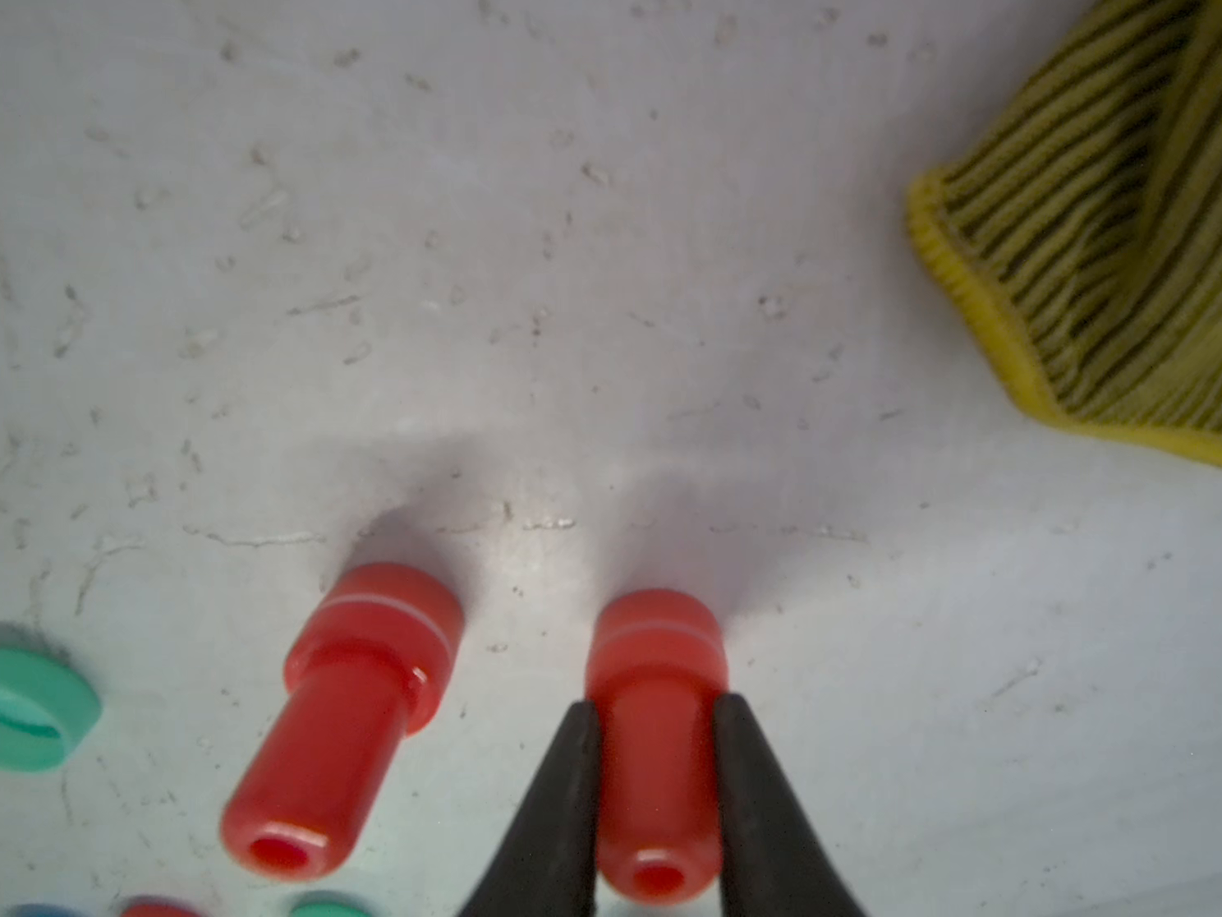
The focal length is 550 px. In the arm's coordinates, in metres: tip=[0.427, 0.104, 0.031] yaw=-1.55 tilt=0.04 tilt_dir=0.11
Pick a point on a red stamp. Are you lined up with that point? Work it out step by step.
Red stamp: at (654, 776)
Spot straight below the gripper: (655, 727)
Gap right in the picture: about 0.000 m
Gap up in the picture: about 0.009 m, after correcting for the viewing angle (in raw pixels, the point is below the landing spot)
Picture right, in the arm's axes = (cos(yaw), sin(yaw)) = (cos(-1.55), sin(-1.55)) = (0.021, -1.000)
Picture up, in the arm's axes = (-sin(yaw), cos(yaw)) = (1.000, 0.021)
Move = gap right * picture right + gap up * picture up = 0.000 * (0.021, -1.000) + 0.009 * (1.000, 0.021) = (0.009, 0.000) m
New position = tip + move = (0.427, 0.104) + (0.009, 0.000) = (0.436, 0.104) m
Distance to move = sqrt(0.009^2 + 0.000^2) = 0.009 m
Lined up (within 0.02 m)? 0.009 < 0.02, so yes
